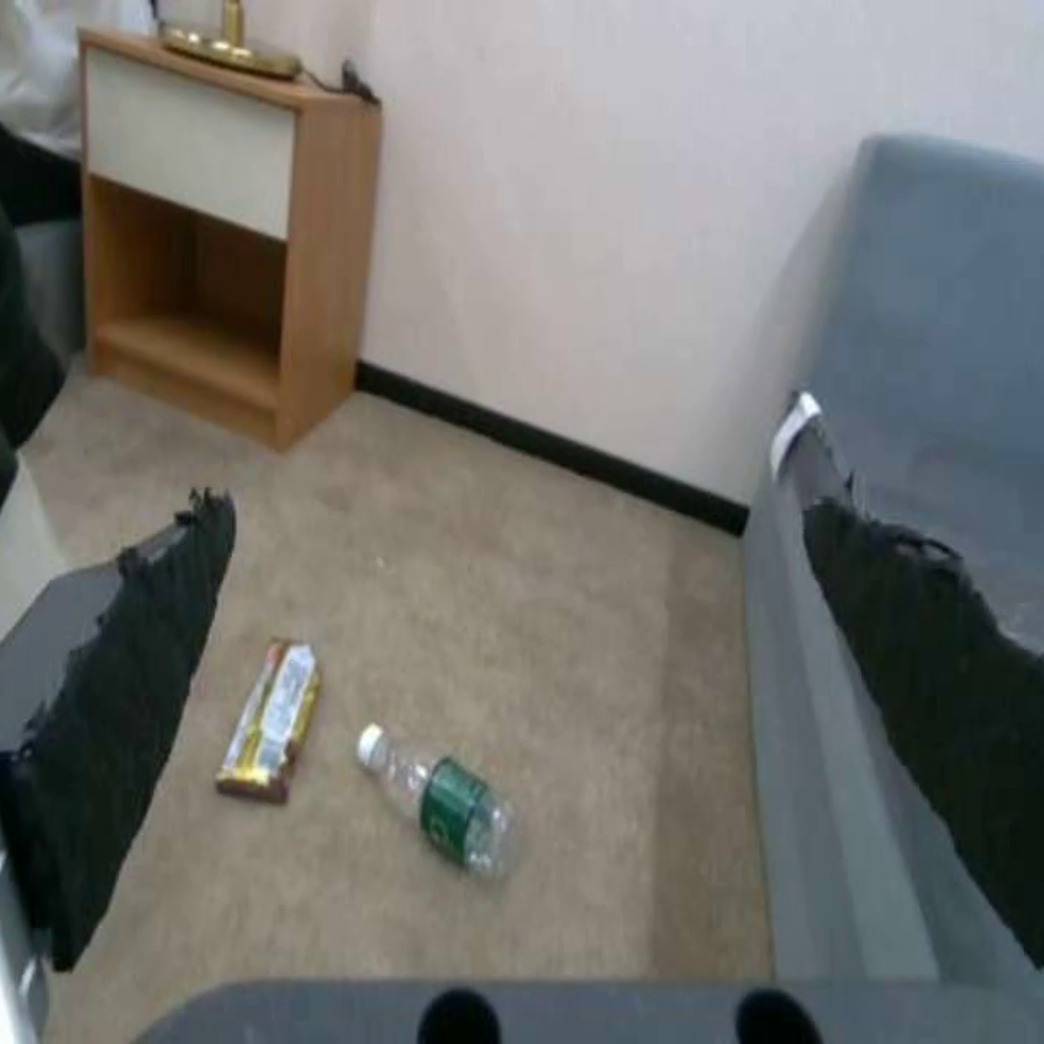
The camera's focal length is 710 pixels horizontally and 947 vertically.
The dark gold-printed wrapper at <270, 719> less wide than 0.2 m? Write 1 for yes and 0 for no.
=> 1
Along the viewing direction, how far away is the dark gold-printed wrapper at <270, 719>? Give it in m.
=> 0.756 m
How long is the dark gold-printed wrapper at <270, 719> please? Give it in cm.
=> 17.6 cm
